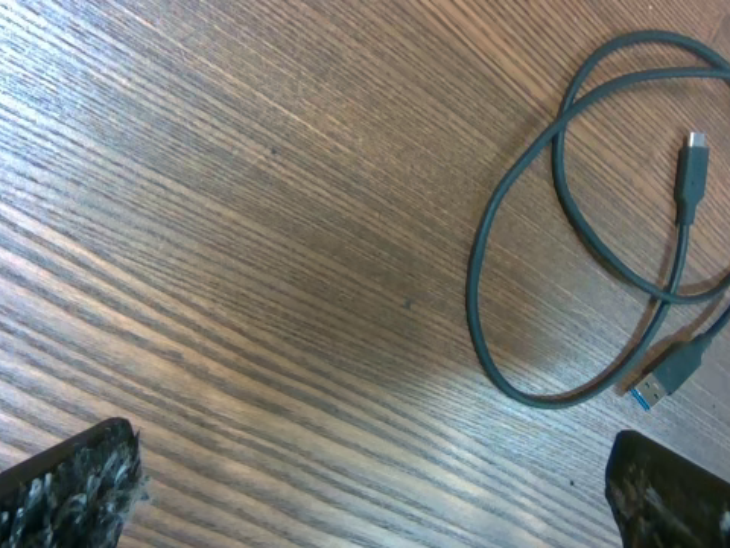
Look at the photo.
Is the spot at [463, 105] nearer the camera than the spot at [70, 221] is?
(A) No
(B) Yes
A
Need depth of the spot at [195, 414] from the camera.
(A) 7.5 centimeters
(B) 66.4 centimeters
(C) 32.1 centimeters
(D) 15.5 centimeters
D
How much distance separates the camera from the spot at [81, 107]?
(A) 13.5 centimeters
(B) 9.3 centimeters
A
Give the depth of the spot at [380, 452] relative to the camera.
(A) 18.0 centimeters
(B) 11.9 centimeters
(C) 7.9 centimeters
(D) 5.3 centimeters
A
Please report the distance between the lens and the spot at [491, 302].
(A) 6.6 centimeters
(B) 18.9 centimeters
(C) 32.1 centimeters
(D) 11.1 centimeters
B
